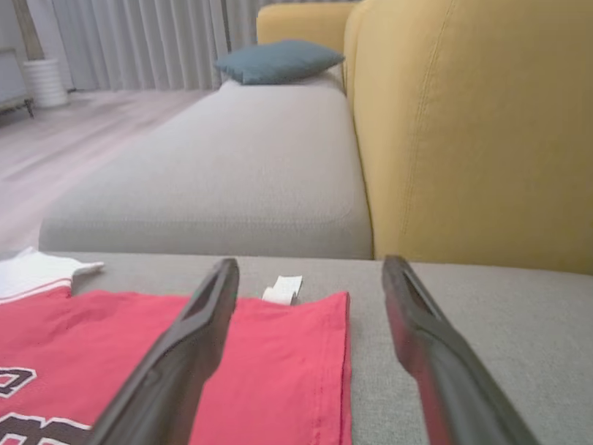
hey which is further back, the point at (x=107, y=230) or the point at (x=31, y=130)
The point at (x=31, y=130).
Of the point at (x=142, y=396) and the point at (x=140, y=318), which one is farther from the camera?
The point at (x=140, y=318).
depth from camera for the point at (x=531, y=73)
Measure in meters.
0.366 metres.
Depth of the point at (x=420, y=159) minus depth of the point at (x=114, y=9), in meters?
-2.975 metres.
